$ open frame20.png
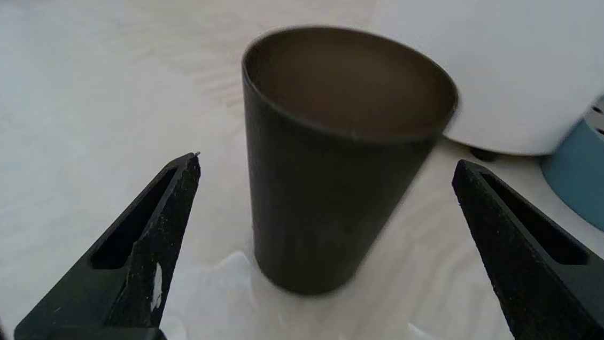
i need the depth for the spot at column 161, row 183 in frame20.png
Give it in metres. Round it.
0.11 metres
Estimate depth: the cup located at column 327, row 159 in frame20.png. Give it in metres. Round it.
0.12 metres
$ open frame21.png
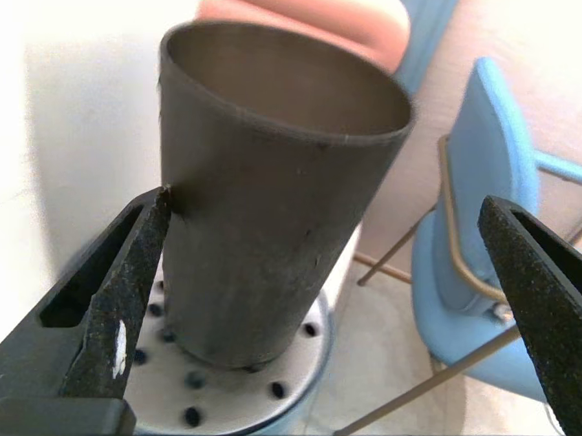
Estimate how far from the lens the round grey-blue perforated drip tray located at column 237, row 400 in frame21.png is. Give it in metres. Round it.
0.18 metres
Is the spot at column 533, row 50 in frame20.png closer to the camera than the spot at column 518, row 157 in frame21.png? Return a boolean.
true
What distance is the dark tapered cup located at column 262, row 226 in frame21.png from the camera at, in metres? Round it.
0.13 metres
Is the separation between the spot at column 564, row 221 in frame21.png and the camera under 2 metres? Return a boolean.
true
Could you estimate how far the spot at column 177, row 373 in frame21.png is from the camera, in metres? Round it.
0.18 metres
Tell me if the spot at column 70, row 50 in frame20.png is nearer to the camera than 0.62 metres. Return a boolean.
true
